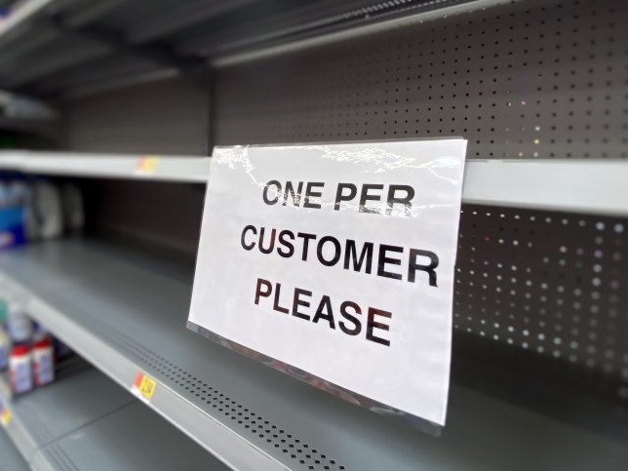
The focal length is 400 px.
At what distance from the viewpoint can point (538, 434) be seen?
0.66 m

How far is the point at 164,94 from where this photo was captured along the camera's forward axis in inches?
56.8

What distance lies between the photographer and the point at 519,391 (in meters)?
0.76

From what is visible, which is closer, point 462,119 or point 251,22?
point 462,119

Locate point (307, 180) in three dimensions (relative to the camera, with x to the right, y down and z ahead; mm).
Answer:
(-12, -72, 538)

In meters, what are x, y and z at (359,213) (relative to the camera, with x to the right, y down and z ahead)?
(0.05, -0.03, 0.49)

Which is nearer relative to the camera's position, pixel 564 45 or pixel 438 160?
pixel 438 160

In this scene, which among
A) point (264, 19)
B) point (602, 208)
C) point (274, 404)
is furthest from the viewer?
point (264, 19)

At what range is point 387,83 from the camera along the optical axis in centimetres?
93

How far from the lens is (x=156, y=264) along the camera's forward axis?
1.30 metres

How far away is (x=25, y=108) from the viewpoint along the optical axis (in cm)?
186

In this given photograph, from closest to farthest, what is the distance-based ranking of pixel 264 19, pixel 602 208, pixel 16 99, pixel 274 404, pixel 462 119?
pixel 602 208 < pixel 274 404 < pixel 462 119 < pixel 264 19 < pixel 16 99

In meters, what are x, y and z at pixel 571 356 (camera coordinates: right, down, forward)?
(0.46, 0.22, 0.81)

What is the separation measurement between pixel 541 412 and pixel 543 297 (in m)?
0.21

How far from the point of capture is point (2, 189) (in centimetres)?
145

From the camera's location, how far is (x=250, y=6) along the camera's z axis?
954mm

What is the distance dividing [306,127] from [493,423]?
757 mm

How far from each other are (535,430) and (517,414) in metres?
0.04

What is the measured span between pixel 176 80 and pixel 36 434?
1.21 m

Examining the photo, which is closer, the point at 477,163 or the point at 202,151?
the point at 477,163

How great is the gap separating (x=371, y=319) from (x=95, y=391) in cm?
113

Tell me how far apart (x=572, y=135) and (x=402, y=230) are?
19.2 inches

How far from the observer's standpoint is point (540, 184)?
0.39 m
